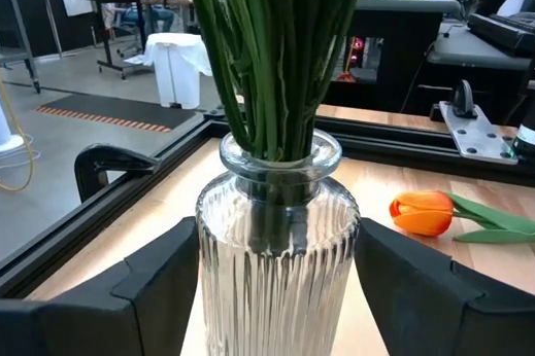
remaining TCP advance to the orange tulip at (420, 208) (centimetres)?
12.9 cm along the approach axis.
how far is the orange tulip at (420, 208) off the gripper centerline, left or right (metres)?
Should be 0.119 m to the right.
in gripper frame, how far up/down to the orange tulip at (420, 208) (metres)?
Move the gripper 0.054 m down.
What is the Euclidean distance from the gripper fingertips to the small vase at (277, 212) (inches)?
About 0.7 in straight-line.
